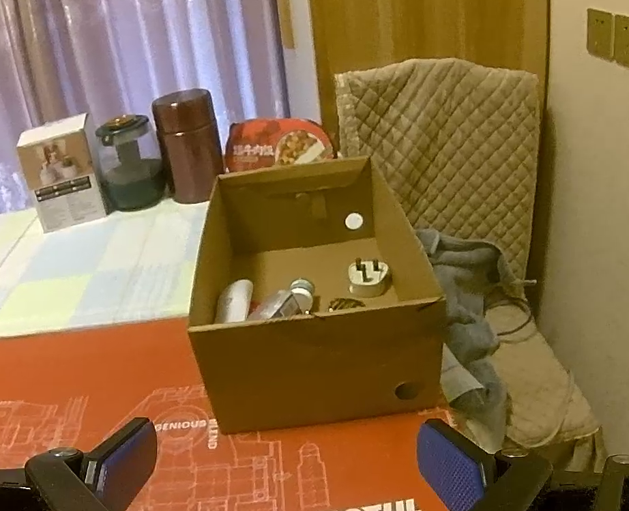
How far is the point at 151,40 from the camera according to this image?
159.4 cm

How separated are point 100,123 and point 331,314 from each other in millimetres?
1623

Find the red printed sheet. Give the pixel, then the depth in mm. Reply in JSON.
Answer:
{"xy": [29, 378], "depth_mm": 559}

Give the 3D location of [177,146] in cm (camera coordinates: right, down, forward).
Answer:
(-24.2, -19.9, 88.0)

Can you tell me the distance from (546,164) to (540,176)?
3.9 cm

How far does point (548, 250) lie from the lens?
1130 millimetres

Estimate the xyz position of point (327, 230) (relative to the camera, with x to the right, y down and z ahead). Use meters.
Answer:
(0.018, -0.037, 0.742)

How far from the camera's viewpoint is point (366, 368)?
0.437 metres

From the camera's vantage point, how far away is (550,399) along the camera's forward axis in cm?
87.1

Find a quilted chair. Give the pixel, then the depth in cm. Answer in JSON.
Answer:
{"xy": [445, 139], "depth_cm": 97.6}

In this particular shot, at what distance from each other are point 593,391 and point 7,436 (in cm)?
108.0

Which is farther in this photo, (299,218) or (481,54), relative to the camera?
(481,54)

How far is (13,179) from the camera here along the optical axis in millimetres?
1757

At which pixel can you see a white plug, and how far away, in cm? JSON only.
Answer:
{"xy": [368, 276], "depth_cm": 63.8}

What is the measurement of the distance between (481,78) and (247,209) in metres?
0.556

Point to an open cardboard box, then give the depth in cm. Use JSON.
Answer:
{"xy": [323, 370], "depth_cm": 43.4}

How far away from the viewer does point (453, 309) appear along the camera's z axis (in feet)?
3.301

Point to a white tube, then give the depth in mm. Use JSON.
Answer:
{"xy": [235, 300], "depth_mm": 541}

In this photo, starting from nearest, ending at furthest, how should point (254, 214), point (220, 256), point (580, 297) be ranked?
point (220, 256), point (254, 214), point (580, 297)

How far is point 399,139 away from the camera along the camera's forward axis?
96.8 centimetres

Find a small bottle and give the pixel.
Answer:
[302,294]

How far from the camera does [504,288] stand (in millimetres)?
1098

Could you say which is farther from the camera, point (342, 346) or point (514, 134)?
point (514, 134)
